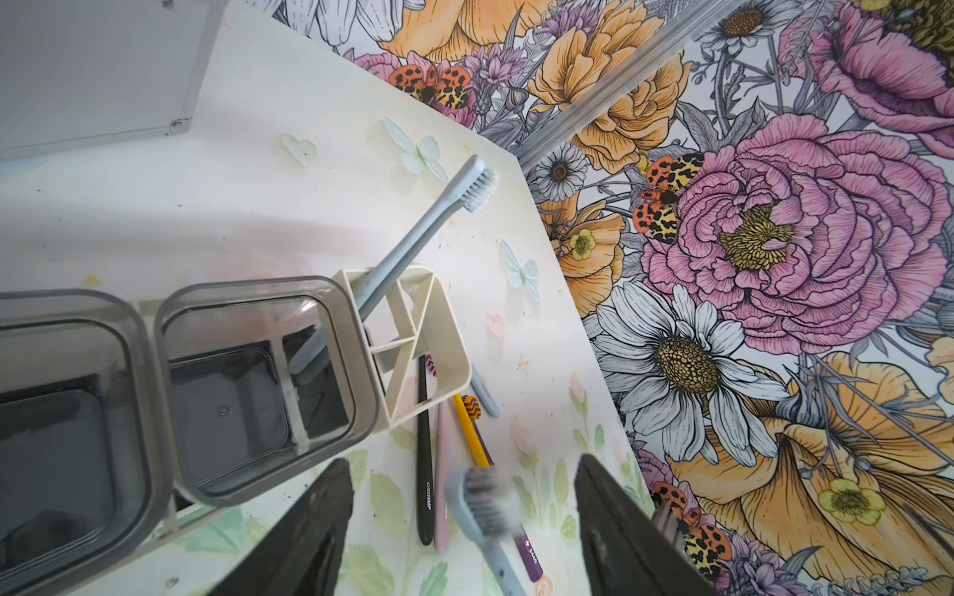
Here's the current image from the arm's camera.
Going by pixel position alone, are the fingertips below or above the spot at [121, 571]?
above
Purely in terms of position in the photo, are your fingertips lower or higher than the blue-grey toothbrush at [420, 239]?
lower
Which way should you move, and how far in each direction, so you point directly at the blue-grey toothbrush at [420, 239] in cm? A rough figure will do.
left by 3 cm, up by 3 cm
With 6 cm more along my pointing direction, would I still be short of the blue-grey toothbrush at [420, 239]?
yes
